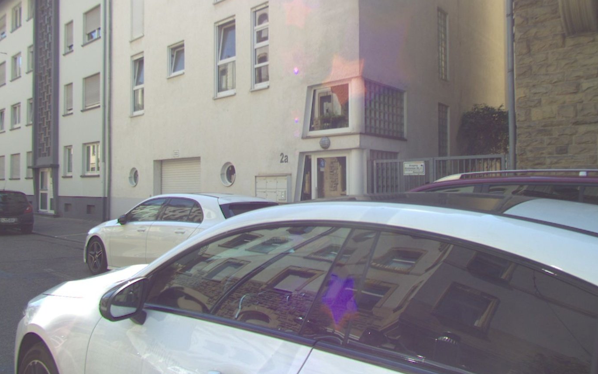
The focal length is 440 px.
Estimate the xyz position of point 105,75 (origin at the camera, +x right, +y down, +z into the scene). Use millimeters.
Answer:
(-7796, -4354, 17298)

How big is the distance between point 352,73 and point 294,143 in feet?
7.17

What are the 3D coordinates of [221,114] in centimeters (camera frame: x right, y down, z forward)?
(-222, -204, 1249)

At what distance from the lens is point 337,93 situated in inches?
514

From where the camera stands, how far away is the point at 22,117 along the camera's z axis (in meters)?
23.7

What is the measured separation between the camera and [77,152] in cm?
1907

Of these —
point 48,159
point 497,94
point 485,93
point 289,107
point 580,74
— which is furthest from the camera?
point 48,159

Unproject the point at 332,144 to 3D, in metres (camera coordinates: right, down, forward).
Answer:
(0.77, -0.94, 9.87)

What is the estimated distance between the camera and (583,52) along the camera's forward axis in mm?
6769

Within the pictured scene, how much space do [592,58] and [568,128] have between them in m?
1.08

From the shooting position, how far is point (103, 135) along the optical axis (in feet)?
56.5

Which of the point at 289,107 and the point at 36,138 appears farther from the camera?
the point at 36,138

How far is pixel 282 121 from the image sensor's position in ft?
35.8

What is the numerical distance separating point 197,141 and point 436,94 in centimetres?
719

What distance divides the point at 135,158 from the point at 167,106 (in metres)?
2.59

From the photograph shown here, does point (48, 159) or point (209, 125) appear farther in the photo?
point (48, 159)

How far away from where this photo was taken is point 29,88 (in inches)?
908

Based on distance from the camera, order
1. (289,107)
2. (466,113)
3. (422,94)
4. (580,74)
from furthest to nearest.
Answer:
(466,113), (422,94), (289,107), (580,74)

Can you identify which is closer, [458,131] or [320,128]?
[320,128]

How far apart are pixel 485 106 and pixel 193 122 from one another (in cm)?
1025

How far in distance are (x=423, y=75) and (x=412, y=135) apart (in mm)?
1772

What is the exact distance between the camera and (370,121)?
32.5 ft

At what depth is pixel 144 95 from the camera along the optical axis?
603 inches
